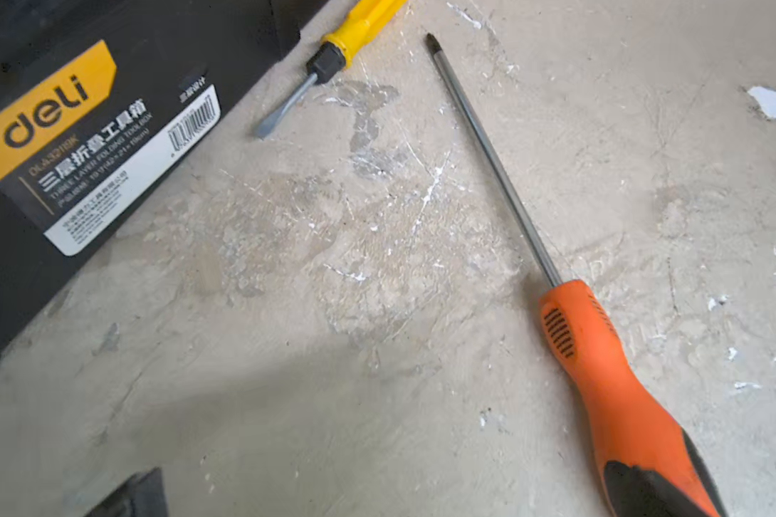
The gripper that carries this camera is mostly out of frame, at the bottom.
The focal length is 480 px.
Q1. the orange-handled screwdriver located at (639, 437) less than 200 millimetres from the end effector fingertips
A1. yes

